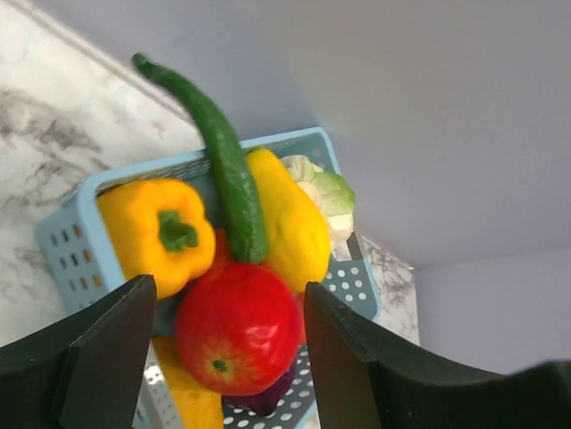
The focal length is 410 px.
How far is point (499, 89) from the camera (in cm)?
34.2
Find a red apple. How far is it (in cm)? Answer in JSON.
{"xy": [239, 324], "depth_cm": 22.1}
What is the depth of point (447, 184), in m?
0.496
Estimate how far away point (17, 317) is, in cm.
24.2
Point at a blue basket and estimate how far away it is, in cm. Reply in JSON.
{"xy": [73, 240], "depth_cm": 22.6}
